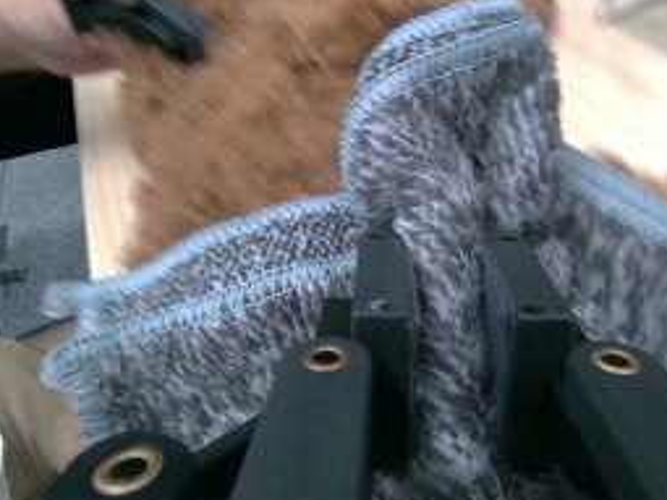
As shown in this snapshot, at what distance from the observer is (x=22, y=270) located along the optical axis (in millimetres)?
1377

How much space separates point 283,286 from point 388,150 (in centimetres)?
3.3

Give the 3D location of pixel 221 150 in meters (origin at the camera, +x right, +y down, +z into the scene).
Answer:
(-0.037, -0.033, 0.191)

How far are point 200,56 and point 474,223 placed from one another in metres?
0.159

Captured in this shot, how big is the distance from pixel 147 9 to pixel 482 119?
0.550 ft

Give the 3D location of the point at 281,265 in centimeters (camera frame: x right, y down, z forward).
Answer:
(-1.0, 0.3, 11.4)

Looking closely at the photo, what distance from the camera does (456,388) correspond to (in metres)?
0.082

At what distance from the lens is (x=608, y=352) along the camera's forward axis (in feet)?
0.223

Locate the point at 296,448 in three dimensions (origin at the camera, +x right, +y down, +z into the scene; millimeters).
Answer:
(-3, 19, 56)

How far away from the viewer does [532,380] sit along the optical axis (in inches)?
2.89

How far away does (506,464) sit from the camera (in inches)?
3.10

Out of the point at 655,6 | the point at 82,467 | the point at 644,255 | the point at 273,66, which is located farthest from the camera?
the point at 655,6

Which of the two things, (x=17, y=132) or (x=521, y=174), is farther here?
(x=17, y=132)

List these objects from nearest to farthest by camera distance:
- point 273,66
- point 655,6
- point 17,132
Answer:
point 273,66
point 655,6
point 17,132

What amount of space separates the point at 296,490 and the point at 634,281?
8.4cm

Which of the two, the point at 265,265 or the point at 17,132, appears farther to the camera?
the point at 17,132

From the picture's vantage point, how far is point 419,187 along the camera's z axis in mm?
103

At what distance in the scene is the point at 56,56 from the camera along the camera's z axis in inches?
12.86

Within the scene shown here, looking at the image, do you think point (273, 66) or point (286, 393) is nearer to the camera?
point (286, 393)

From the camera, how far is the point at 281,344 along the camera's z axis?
105mm

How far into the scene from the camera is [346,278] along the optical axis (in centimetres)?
10.8

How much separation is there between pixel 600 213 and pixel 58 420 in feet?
1.117

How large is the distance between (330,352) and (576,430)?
30mm
